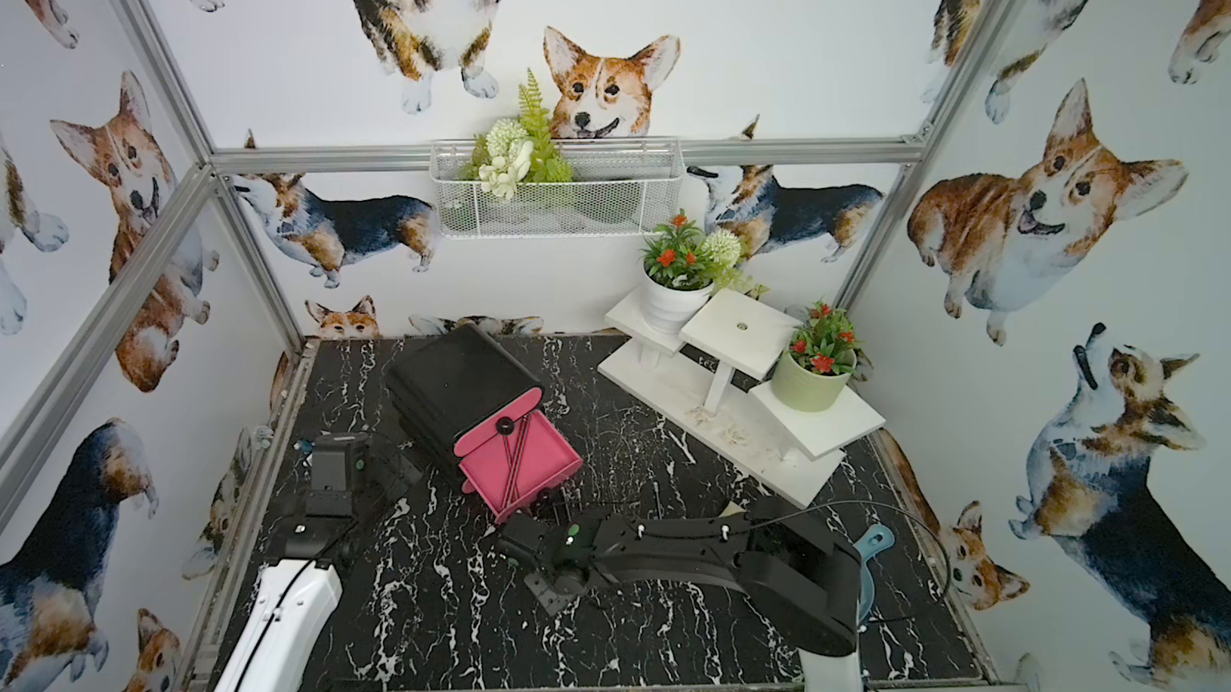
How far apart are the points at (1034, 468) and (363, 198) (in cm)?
112.6
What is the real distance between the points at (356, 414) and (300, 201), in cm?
40.7
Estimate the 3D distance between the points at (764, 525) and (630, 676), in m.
0.407
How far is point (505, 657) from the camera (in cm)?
82.3
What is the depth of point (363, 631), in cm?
84.8
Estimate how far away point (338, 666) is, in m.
0.820
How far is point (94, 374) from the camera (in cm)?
65.3
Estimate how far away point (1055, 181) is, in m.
0.743
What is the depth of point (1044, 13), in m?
0.751
